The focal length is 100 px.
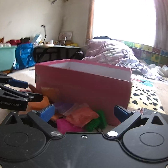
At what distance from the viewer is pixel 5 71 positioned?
35.19 inches

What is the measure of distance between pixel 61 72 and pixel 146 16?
195.2cm

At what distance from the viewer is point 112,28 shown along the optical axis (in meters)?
1.588

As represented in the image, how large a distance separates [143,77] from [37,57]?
4.973ft

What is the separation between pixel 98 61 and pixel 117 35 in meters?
0.868

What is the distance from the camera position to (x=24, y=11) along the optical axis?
1126mm

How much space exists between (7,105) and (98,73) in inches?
13.51

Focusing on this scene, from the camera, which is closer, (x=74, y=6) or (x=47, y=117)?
(x=47, y=117)

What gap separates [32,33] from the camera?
1.481 metres

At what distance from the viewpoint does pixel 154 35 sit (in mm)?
1147

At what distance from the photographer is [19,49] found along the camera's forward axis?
99.3 centimetres

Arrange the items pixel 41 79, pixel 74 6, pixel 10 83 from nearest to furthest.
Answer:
pixel 10 83, pixel 41 79, pixel 74 6

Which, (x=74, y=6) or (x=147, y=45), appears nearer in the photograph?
(x=147, y=45)

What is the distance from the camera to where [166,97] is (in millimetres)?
354

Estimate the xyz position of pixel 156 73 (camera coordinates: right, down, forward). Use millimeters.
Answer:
(758, -105, 795)

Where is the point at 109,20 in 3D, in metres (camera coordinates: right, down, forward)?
(0.500, -1.258, 1.574)

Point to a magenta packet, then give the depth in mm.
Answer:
[64,125], 175 mm

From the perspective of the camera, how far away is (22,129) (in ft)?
0.171

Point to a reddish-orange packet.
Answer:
(82, 116)
